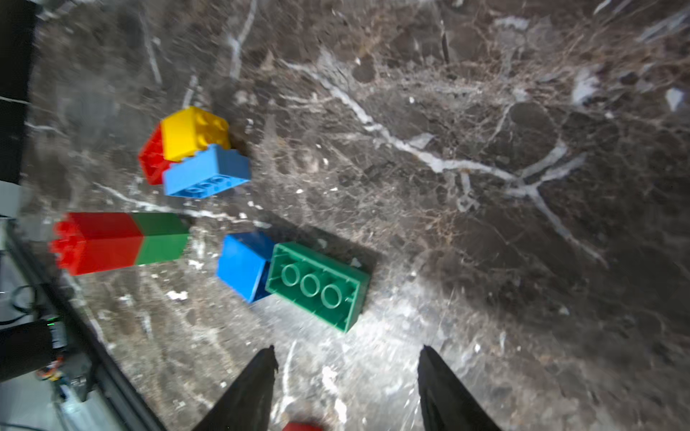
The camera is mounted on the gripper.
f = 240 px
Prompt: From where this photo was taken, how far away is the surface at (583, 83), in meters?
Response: roughly 0.115m

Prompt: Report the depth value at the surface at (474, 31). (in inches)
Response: roughly 5.2in

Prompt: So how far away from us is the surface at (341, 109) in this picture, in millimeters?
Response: roughly 168mm

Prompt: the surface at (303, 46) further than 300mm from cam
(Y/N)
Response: N

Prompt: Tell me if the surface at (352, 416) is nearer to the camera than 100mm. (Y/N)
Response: N

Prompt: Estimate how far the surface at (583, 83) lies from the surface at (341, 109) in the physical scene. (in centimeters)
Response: roughly 12.7cm

